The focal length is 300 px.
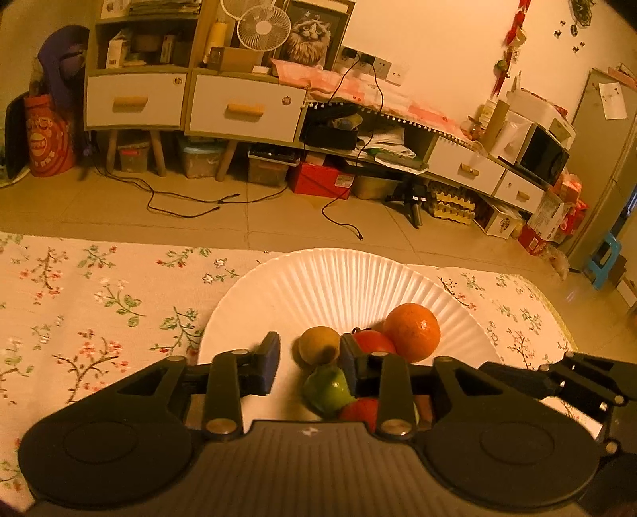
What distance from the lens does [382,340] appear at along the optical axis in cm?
18.2

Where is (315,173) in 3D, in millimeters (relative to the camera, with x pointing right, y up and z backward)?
(21, 365, -1056)

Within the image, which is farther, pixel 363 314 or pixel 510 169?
pixel 510 169

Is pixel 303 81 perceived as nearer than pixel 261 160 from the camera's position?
Yes

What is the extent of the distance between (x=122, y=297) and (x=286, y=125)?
0.885m

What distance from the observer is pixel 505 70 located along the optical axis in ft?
3.342

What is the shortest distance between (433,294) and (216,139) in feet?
3.072

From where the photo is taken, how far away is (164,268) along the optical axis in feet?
0.724

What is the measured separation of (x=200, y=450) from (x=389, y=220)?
3.834 feet

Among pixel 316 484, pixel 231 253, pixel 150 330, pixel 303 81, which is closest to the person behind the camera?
pixel 316 484

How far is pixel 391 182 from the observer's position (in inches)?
46.55

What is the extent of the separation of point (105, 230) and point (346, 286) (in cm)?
78.0

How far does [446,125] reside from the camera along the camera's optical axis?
1023 millimetres

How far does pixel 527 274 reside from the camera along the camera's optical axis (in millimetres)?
1230

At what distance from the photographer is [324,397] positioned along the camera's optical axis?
157 millimetres

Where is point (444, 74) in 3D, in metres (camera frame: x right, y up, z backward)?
(0.639, 0.936, -1.060)

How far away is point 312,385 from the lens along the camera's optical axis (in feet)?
0.529

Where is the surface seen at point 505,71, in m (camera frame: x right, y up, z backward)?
(1.020, 1.049, -1.019)

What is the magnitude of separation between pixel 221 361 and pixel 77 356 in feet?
0.441

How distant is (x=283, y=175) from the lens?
107.4 cm

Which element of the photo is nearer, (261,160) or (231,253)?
(231,253)

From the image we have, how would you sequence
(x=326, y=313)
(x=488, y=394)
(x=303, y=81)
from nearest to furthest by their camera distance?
(x=488, y=394)
(x=326, y=313)
(x=303, y=81)

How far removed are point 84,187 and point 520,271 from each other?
6.358ft
